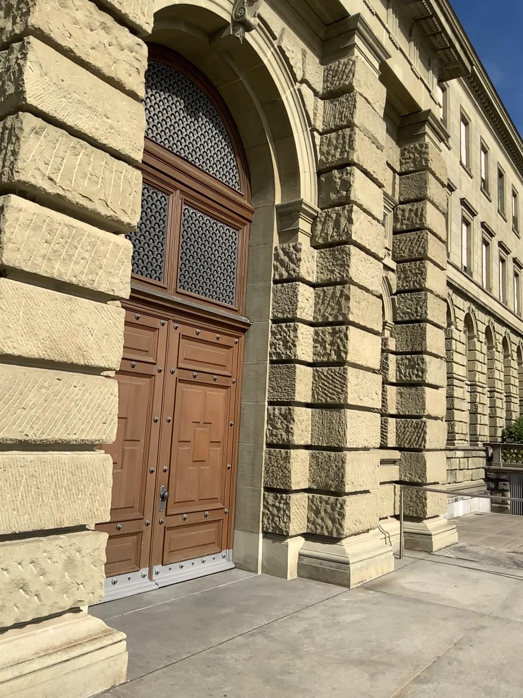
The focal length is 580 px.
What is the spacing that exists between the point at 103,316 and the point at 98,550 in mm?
1545

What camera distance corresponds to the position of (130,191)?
4.07 meters

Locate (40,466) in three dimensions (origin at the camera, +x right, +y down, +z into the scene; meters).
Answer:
(-1.33, 0.75, 3.51)

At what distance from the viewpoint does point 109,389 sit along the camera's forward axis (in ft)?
13.0

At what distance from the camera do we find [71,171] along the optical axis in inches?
147

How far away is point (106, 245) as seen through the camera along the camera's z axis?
394cm

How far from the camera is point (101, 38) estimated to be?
13.3ft

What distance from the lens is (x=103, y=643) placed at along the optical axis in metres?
3.66

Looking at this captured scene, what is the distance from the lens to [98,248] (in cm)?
390

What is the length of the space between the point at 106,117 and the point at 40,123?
0.54 meters

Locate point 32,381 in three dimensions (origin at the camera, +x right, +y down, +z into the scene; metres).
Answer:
(-1.37, 0.24, 3.50)

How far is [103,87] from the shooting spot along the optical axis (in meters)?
4.00

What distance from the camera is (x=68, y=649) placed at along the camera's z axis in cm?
351

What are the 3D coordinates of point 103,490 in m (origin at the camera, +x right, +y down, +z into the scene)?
(-1.05, 1.00, 3.88)
